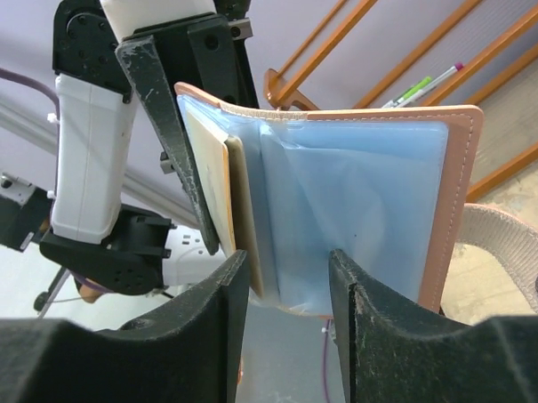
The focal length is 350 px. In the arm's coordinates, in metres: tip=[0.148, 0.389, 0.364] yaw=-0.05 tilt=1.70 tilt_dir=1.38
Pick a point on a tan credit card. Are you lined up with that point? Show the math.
Tan credit card: pixel (240, 213)
Spot straight below the gripper: (306, 267)
Offset right in the picture ~ -0.002 m
Offset up in the picture ~ 0.010 m
Picture right, in the arm's axes = (cos(yaw), sin(yaw)) = (cos(-0.05), sin(-0.05)) = (0.999, -0.050)
Picture up, in the arm's axes = (-sin(yaw), cos(yaw)) = (0.050, 0.999)
Move = offset right * picture right + offset up * picture up = -0.002 * (0.999, -0.050) + 0.010 * (0.050, 0.999) = (-0.001, 0.010) m
Goal = tip + move = (0.148, 0.389) + (-0.001, 0.010) = (0.147, 0.399) m
Distance to move = sqrt((-0.001)**2 + 0.010**2) = 0.010 m
Lined up (within 0.02 m)? 0.010 < 0.02, so yes
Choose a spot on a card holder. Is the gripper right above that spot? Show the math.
Card holder: pixel (356, 196)
Spot straight below the gripper: (306, 267)
Offset right in the picture ~ 0.039 m
Offset up in the picture ~ 0.005 m
Picture right, in the arm's axes = (cos(yaw), sin(yaw)) = (cos(-0.05), sin(-0.05)) = (0.999, -0.050)
Picture up, in the arm's axes = (-sin(yaw), cos(yaw)) = (0.050, 0.999)
Move = offset right * picture right + offset up * picture up = 0.039 * (0.999, -0.050) + 0.005 * (0.050, 0.999) = (0.039, 0.003) m
Goal = tip + move = (0.148, 0.389) + (0.039, 0.003) = (0.187, 0.392) m
Distance to move = sqrt(0.039**2 + 0.003**2) = 0.039 m
Lined up (within 0.02 m)? 0.039 >= 0.02, so no
